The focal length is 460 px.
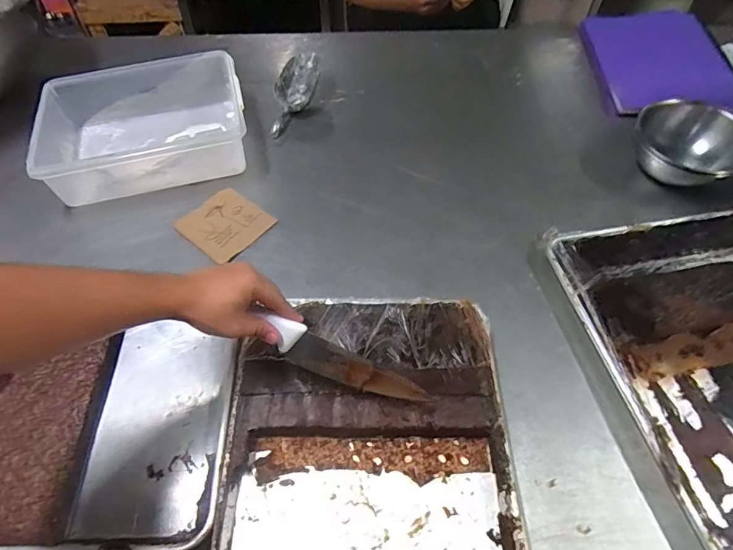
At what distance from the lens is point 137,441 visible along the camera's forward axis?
0.559 m

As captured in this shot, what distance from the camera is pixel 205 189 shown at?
2.656 feet

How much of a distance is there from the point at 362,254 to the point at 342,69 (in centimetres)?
49.4

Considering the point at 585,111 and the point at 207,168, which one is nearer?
the point at 207,168

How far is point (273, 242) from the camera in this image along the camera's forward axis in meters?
0.744

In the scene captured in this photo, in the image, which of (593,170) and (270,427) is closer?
(270,427)

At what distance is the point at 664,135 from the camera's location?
2.753 ft

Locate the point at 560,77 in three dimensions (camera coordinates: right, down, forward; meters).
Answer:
(0.400, -0.410, 0.997)

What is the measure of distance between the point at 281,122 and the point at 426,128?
0.285 meters

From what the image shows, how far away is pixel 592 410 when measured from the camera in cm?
59.3

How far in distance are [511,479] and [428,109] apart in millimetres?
698

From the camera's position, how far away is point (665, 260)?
68.6 cm

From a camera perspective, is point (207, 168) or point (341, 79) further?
point (341, 79)

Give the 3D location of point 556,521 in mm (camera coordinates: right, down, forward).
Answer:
(207, 271, 527)

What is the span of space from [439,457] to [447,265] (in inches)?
11.18

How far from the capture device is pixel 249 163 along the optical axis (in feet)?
2.766

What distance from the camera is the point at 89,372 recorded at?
57.7 cm

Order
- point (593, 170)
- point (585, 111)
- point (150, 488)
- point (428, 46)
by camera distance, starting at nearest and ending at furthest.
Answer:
point (150, 488) → point (593, 170) → point (585, 111) → point (428, 46)

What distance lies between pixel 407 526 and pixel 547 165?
2.098 feet

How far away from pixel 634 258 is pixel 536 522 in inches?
15.31

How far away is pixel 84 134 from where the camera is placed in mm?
862

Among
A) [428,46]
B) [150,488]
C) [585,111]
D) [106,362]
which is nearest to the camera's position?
[150,488]

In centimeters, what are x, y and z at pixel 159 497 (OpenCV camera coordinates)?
(-24.4, 26.1, 52.1)
